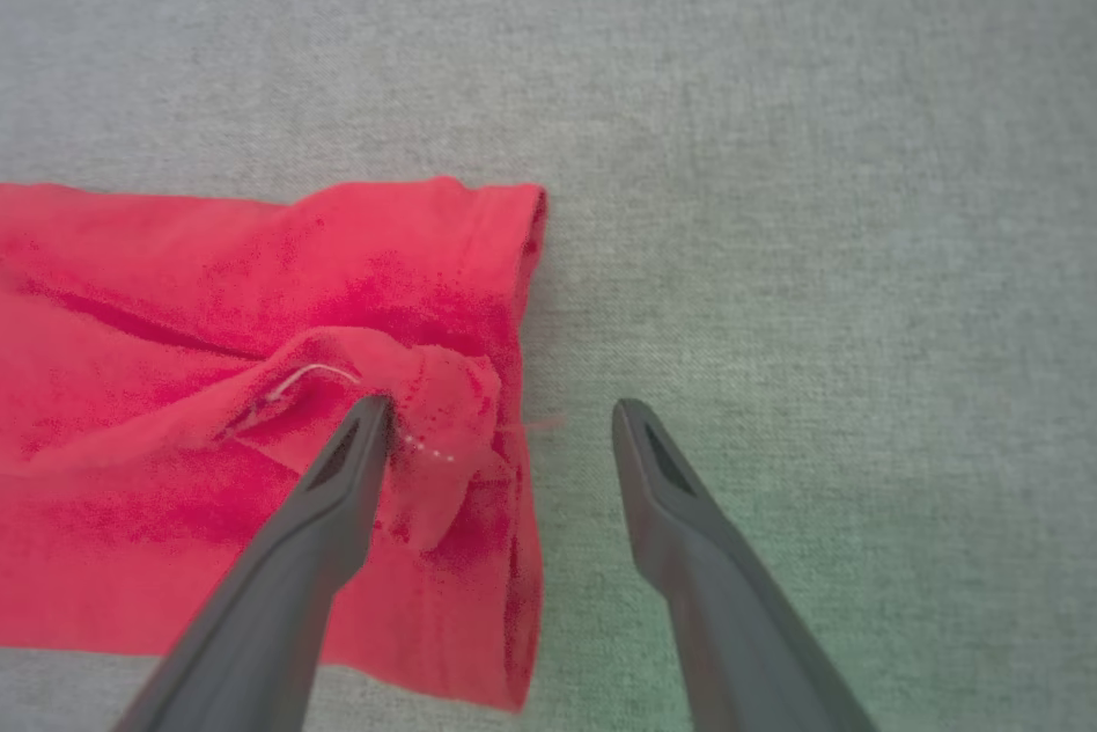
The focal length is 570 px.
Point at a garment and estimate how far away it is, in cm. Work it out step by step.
Location: (42, 302)
Edge pixels: (145, 654), (150, 196)
Size in the image = √((150 - 145)² + (654 - 196)²) = 458 px
Physical size ≈ 12.5 cm
Distance from the camera = focal length · physical size / size in the image = 570 · 12.5 / 458 = 15.6 cm
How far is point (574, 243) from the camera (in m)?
0.144
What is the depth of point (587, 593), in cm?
12.7
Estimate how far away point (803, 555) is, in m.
0.120
